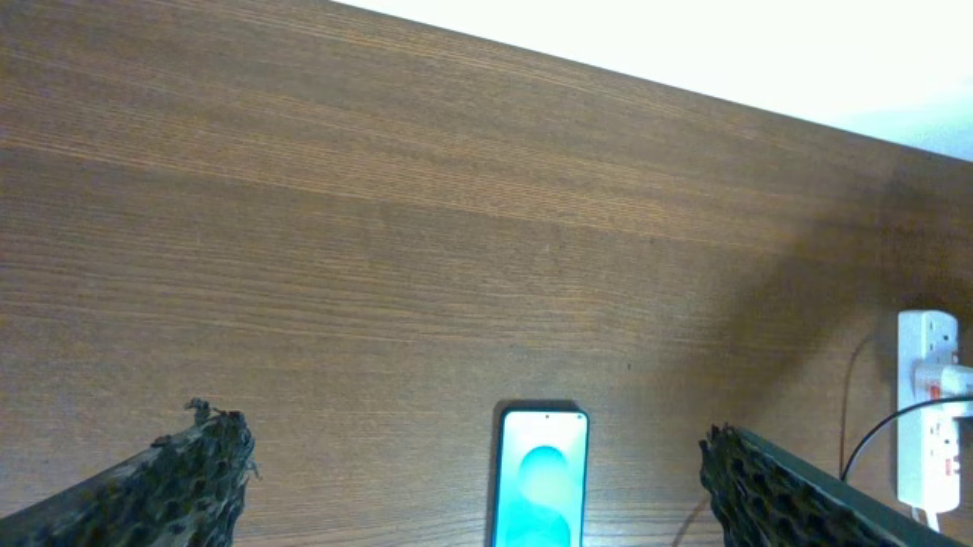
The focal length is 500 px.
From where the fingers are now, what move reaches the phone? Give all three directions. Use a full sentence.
The TCP reaches the phone after a tool-frame translation of 4.4 cm to the right, 23.1 cm down and 21.9 cm forward.
